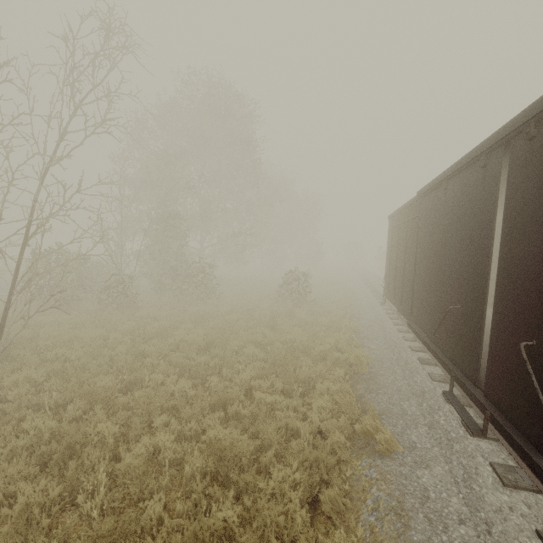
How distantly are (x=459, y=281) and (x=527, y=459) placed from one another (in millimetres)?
2716

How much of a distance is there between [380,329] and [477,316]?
793 cm

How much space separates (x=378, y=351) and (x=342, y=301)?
8827 millimetres

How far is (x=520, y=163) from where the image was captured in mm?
3215

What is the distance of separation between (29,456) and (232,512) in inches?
137

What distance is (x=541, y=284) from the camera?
2.76 m

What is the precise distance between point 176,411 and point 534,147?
25.1 ft

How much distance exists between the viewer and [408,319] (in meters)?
8.00

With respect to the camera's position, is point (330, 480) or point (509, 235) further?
point (330, 480)

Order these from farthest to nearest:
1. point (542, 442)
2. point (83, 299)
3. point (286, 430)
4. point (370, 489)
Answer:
point (83, 299)
point (286, 430)
point (370, 489)
point (542, 442)

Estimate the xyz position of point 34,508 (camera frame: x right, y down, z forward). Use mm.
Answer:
(-3018, 3018, 3455)

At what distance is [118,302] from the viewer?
14.5 meters

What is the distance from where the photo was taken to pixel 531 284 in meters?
2.91

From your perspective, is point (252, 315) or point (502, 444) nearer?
point (502, 444)

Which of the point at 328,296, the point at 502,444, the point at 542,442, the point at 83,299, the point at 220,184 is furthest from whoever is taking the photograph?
the point at 220,184

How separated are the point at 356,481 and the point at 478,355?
2719 mm

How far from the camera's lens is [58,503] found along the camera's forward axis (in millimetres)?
3645

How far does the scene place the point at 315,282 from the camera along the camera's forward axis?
2762 centimetres

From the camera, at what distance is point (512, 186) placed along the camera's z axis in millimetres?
3352

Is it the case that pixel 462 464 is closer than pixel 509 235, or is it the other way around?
pixel 509 235

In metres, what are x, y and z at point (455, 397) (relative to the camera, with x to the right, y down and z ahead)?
(2.88, 1.98, 4.26)

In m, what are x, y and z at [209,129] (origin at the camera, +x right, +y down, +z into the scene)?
(-5.00, -11.56, 22.08)

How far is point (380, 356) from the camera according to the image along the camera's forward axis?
8586 millimetres
